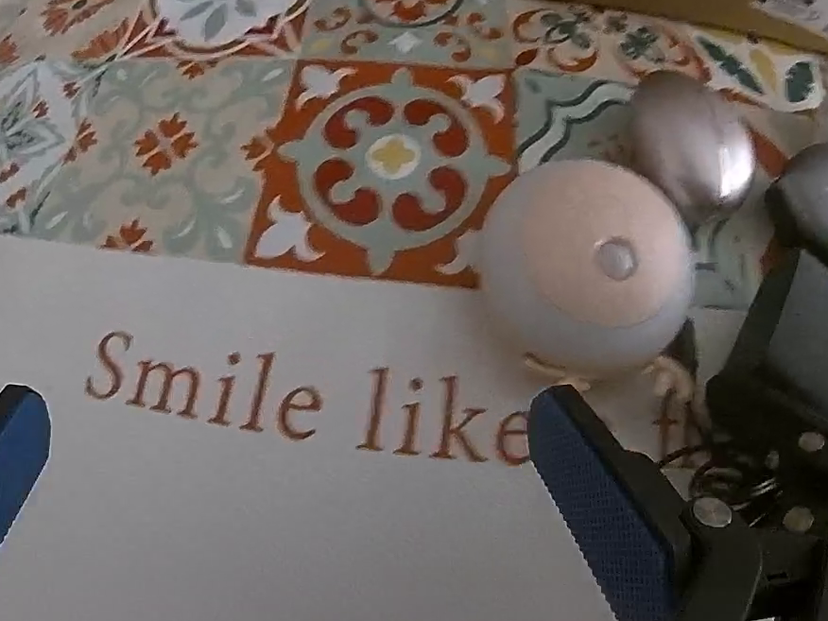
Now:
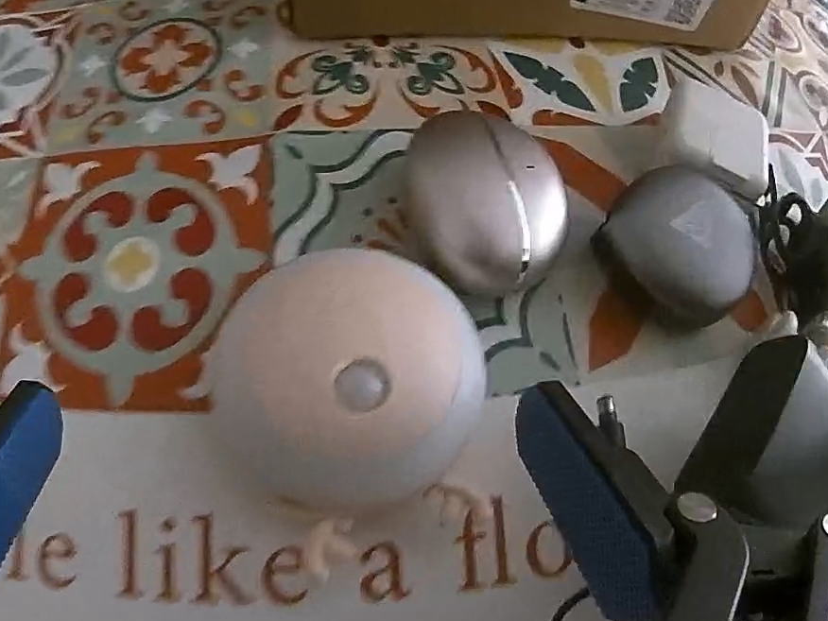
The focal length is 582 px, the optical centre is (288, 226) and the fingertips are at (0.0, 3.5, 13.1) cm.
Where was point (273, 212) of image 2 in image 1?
[517, 131]
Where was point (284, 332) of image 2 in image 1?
[552, 211]
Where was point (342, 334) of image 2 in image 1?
[601, 217]
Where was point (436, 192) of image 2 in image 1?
[659, 129]
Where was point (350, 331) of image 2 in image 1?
[607, 216]
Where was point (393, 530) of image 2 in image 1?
[607, 405]
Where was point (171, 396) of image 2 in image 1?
[428, 270]
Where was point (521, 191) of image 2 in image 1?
[725, 139]
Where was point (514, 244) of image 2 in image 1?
[717, 181]
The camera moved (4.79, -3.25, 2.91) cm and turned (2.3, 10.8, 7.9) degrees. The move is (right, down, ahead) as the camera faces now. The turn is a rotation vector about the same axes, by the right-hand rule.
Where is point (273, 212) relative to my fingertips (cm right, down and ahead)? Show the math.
Same point in image 1: (517, 131)
Lens distortion: too large to triangulate
Estimated depth ≈ 19.9 cm
Right of the camera = (x - centre x) * depth / focal length = (273 - 288) * 19.9 / 582 = -0.5 cm
Down from the camera = (y - centre y) * depth / focal length = (212 - 226) * 19.9 / 582 = -0.5 cm
Offset = (right, down, depth) - fingertips = (-0.5, -0.5, 19.9) - (0.0, 3.5, 13.1) = (-0.5, -4.0, 6.8) cm
Between the fingers? no
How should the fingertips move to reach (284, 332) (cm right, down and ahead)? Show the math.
Same point in image 1: (552, 211)
Lens distortion: too large to triangulate
Estimated depth ≈ 14.2 cm
Right of the camera = (x - centre x) * depth / focal length = (284 - 288) * 14.2 / 582 = -0.1 cm
Down from the camera = (y - centre y) * depth / focal length = (332 - 226) * 14.2 / 582 = 2.6 cm
Offset = (right, down, depth) - fingertips = (-0.1, 2.6, 14.2) - (0.0, 3.5, 13.1) = (-0.1, -0.9, 1.1) cm
Between the fingers? maybe
